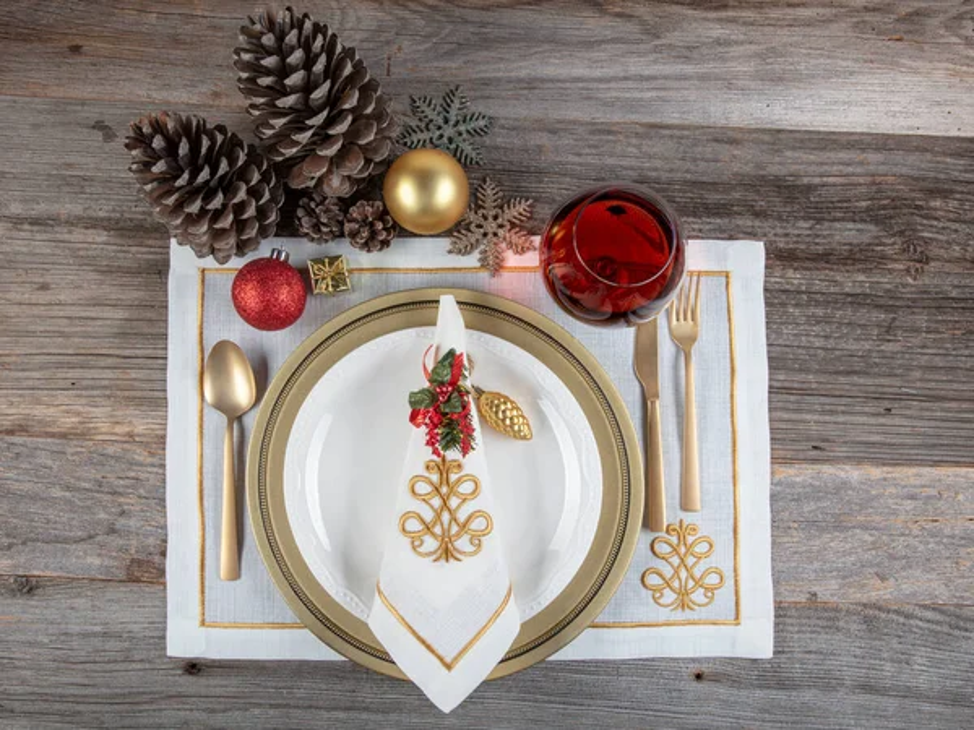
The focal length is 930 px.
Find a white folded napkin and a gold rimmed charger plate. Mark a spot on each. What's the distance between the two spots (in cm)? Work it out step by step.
White folded napkin: pixel (443, 563), depth ≈ 74.7 cm
Gold rimmed charger plate: pixel (530, 341), depth ≈ 77.8 cm
Offset in the image plane ≈ 19.3 cm
Depth offset = 77.8 - 74.7 = 3.1 cm
Distance = √(offset in the image plane² + depth offset²) = √(19.3² + 3.1²) = 19.5 cm
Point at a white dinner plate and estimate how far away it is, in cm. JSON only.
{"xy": [375, 455], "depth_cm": 78.8}
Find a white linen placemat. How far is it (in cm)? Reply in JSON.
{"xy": [663, 570], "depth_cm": 80.8}
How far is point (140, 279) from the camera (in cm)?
83.1
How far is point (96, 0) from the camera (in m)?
0.84
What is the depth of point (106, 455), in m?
0.82
